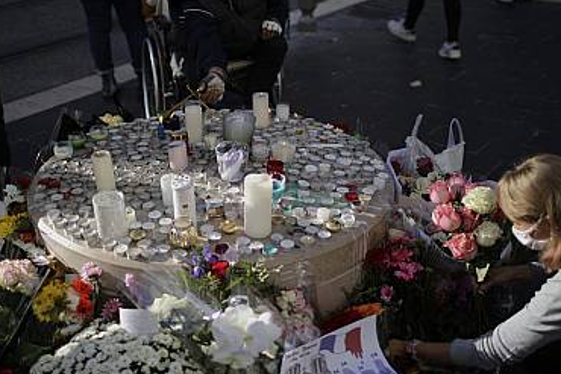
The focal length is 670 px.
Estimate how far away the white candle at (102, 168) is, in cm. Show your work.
Opposite edges: (100, 149), (106, 190)
Physical size: about 15.7 cm
Apparent size = sqrt((106 - 100)^2 + (190 - 149)^2) = 41 px
Depth = focal length * physical size / apparent size = 670 * 15.7 / 41 = 256.6 cm
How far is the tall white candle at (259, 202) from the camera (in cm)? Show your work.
Opposite edges: (257, 173), (257, 238)
Physical size: about 21.8 cm
Apparent size = 238 - 173 = 65 px
Depth = focal length * physical size / apparent size = 670 * 21.8 / 65 = 224.7 cm
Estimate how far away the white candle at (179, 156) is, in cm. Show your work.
Opposite edges: (176, 140), (180, 172)
Physical size: about 12.8 cm
Apparent size = sqrt((180 - 176)^2 + (172 - 140)^2) = 32 px
Depth = focal length * physical size / apparent size = 670 * 12.8 / 32 = 268.0 cm
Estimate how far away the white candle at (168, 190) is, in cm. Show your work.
Opposite edges: (167, 172), (165, 207)
Physical size: about 12.8 cm
Apparent size = sqrt((167 - 165)^2 + (207 - 172)^2) = 35 px
Depth = focal length * physical size / apparent size = 670 * 12.8 / 35 = 245.0 cm
